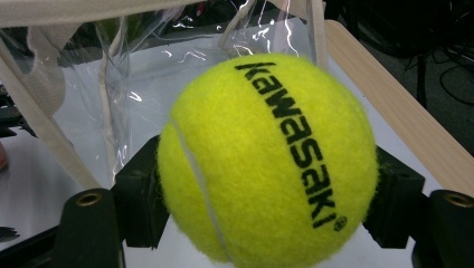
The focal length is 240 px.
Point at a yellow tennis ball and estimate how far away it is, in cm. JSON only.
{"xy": [268, 160], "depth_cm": 5.3}
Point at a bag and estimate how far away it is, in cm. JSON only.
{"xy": [139, 72], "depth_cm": 36.1}
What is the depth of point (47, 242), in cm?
6.1
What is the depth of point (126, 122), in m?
0.316
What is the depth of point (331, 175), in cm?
5.6
